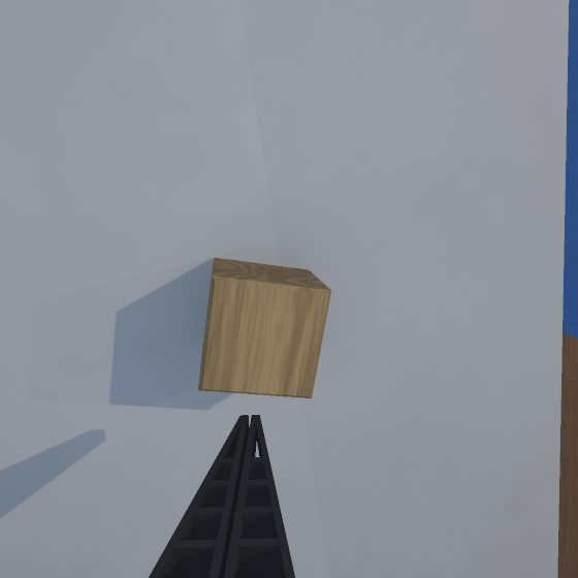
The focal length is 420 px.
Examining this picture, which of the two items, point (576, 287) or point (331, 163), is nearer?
point (331, 163)

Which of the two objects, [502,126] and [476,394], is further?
[476,394]

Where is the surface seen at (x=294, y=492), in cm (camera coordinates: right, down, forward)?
(0.3, 10.4, 21.5)

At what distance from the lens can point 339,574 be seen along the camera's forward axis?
23.2 cm

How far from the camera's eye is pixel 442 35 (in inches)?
6.88

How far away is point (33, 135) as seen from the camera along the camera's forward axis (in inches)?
6.29

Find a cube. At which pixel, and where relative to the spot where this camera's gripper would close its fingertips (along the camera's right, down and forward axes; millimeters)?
(262,329), offset (3, -28, 15)

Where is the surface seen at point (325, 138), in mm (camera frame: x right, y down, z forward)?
(15, -63, 177)

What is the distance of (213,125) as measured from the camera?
0.554 feet

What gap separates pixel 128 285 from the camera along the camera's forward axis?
178 mm

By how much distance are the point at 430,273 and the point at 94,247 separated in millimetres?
150

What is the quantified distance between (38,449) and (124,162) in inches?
5.22

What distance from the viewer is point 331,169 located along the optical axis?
0.592ft

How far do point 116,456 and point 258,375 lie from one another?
0.094 meters

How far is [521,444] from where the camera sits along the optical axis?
23.1 cm

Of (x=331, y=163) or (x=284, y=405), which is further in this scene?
(x=284, y=405)

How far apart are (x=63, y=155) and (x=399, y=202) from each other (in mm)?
140

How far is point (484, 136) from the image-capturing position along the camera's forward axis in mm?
188
